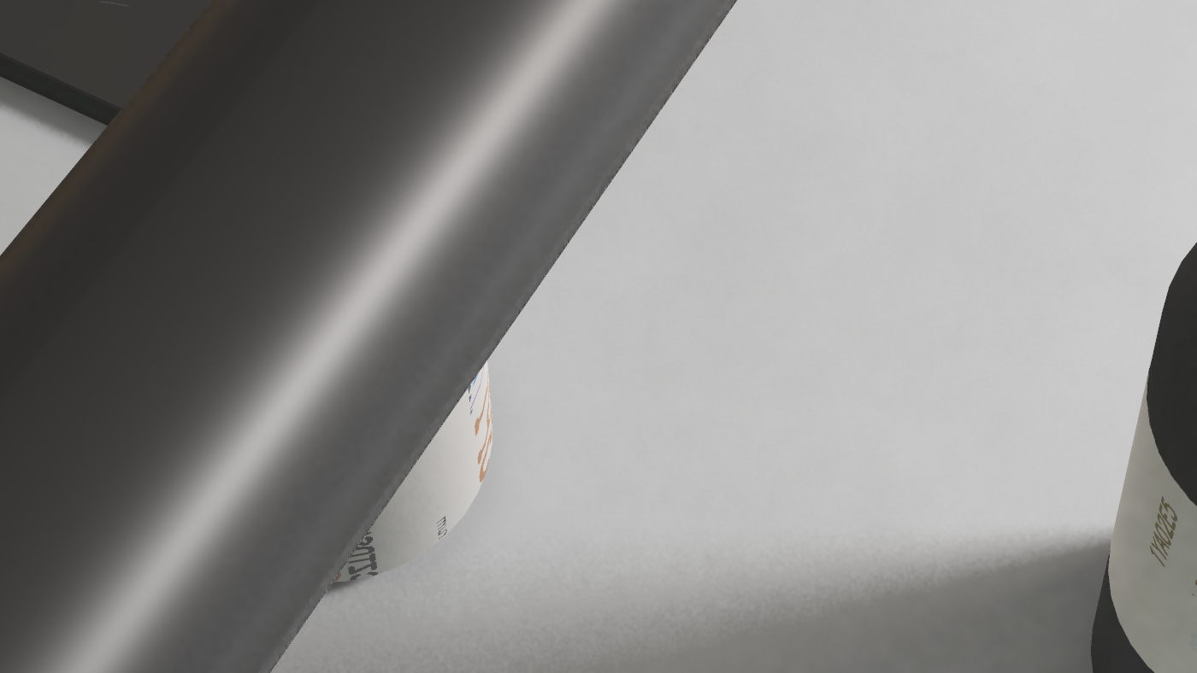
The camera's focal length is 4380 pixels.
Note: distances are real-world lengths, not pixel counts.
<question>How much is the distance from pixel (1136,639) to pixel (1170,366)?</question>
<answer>0.096 meters.</answer>
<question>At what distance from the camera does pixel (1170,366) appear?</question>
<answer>0.740 meters.</answer>
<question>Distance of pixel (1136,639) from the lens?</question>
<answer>0.820 meters.</answer>
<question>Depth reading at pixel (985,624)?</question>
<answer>0.870 meters.</answer>
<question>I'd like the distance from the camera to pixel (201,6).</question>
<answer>0.928 meters.</answer>
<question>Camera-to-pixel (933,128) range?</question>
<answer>0.921 meters.</answer>
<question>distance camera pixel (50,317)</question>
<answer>0.389 meters.</answer>
